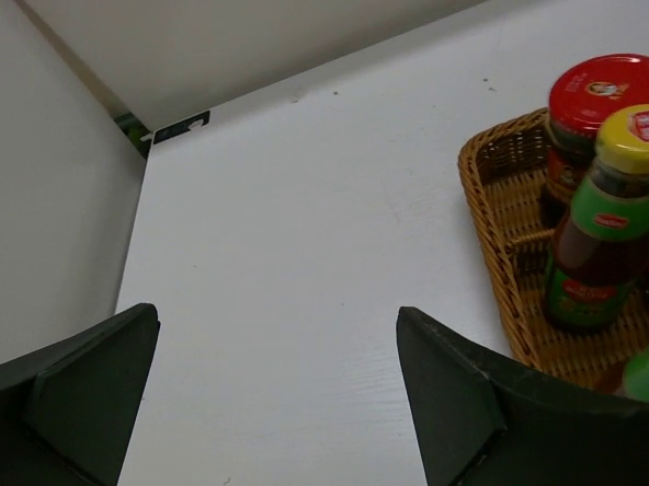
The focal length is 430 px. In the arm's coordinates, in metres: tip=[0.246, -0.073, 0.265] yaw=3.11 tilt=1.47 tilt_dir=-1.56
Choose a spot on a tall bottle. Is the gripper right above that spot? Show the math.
Tall bottle: at (599, 257)
Where the gripper would land: (395, 446)
Error right in the picture ≈ 0.147 m
Error up in the picture ≈ 0.072 m
Picture right, in the arm's axes = (cos(yaw), sin(yaw)) = (cos(3.11), sin(3.11)) = (-1.000, 0.032)
Picture up, in the arm's axes = (-sin(yaw), cos(yaw)) = (-0.032, -1.000)
Move = error right × picture right + error up × picture up = 0.147 × (-1.000, 0.032) + 0.072 × (-0.032, -1.000) = (-0.149, -0.067) m
New position = tip + move = (0.246, -0.073) + (-0.149, -0.067) = (0.097, -0.140) m
Distance to move = √((-0.149)² + (-0.067)²) = 0.163 m
Lined up (within 0.02 m)? 0.163 ≥ 0.02, so no
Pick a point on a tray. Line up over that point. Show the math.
Tray: at (503, 159)
Where the gripper would land: (395, 446)
Error right in the picture ≈ 0.140 m
Error up in the picture ≈ 0.240 m
Picture right, in the arm's axes = (cos(yaw), sin(yaw)) = (cos(3.11), sin(3.11)) = (-1.000, 0.032)
Picture up, in the arm's axes = (-sin(yaw), cos(yaw)) = (-0.032, -1.000)
Move = error right × picture right + error up × picture up = 0.140 × (-1.000, 0.032) + 0.240 × (-0.032, -1.000) = (-0.148, -0.236) m
New position = tip + move = (0.246, -0.073) + (-0.148, -0.236) = (0.098, -0.309) m
Distance to move = √((-0.148)² + (-0.236)²) = 0.279 m
Lined up to begin with (within 0.02 m)? 0.279 ≥ 0.02, so no
